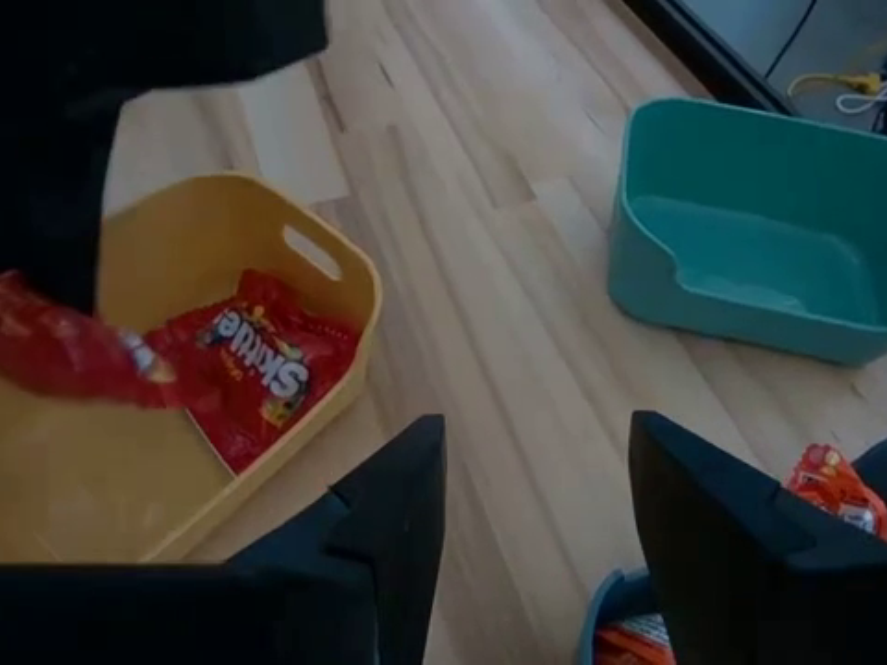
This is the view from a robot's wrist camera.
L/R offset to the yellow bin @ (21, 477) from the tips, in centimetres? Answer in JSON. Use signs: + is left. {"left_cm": 17.7}
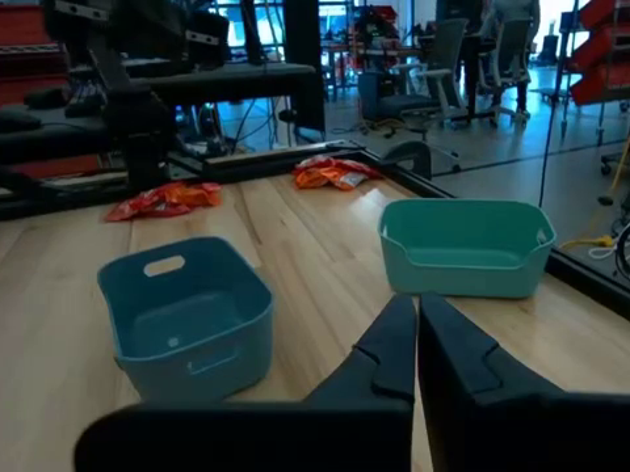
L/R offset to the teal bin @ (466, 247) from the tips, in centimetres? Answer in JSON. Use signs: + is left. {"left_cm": -9.9}
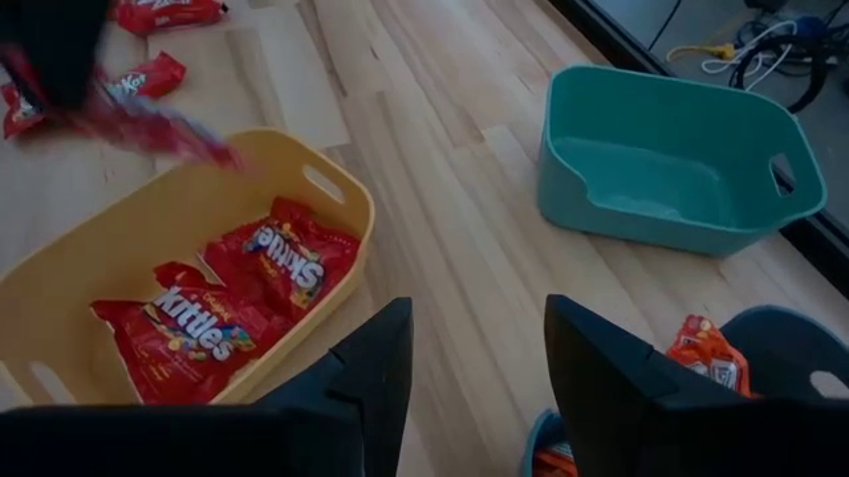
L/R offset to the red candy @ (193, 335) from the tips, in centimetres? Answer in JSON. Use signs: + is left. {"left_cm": 12.5}
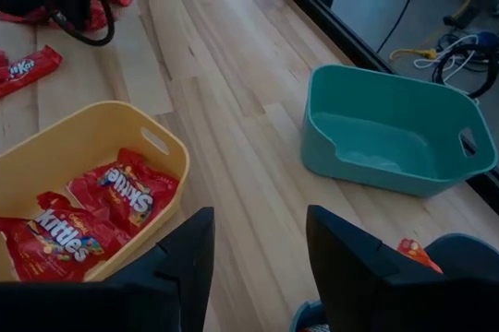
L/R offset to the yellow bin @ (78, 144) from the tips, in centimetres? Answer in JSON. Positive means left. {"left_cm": 13.2}
